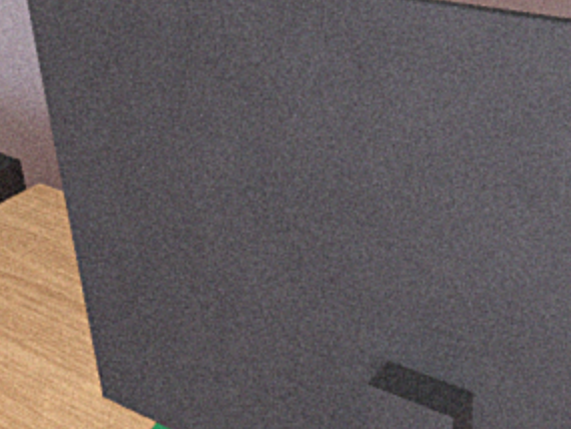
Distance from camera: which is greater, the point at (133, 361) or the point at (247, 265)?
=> point at (133, 361)
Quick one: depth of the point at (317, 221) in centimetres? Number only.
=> 56.7
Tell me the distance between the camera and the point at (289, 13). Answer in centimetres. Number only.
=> 51.2
